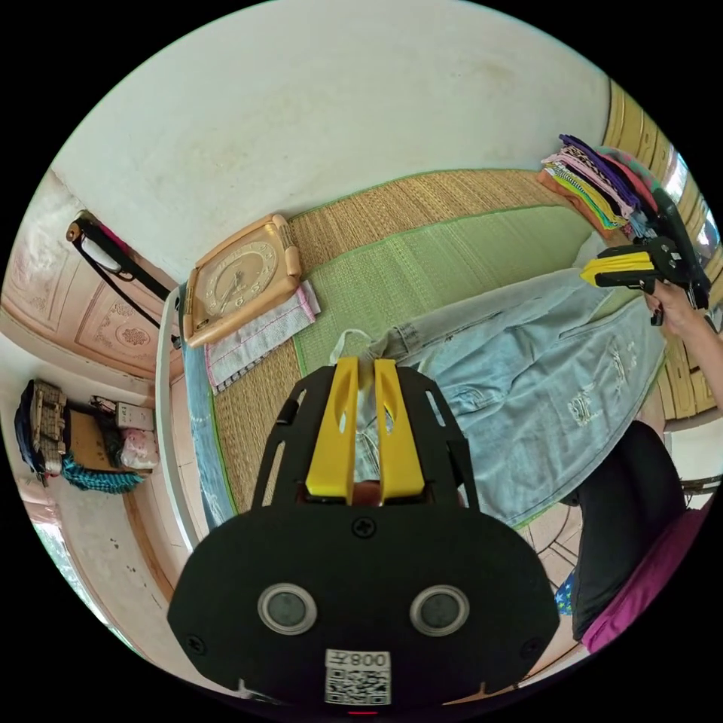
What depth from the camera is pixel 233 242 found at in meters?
0.740

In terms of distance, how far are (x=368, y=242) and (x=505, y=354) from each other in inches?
22.97

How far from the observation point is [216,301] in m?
0.682

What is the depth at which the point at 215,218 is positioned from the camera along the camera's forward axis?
2.034ft

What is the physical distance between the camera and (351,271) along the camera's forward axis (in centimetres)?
66.8

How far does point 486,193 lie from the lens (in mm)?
688

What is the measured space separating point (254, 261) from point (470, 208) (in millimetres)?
905

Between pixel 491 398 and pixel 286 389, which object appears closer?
pixel 491 398

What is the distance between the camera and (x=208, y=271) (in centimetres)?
73.6

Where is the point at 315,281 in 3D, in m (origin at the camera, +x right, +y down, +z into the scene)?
(-0.166, -0.296, 0.681)

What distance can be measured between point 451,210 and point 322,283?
613 millimetres

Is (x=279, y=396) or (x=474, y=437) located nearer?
(x=474, y=437)

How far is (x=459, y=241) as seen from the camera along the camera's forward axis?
637 mm

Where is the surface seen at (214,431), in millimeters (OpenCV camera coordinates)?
(-505, 216, 593)

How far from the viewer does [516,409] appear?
453 mm

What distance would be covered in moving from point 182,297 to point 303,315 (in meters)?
0.686

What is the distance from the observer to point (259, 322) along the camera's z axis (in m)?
0.650

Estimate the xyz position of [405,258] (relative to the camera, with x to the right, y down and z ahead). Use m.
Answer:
(0.140, -0.365, 0.649)

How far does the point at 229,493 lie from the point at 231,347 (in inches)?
19.10

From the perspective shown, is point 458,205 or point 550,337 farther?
point 458,205

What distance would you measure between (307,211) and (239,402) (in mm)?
864
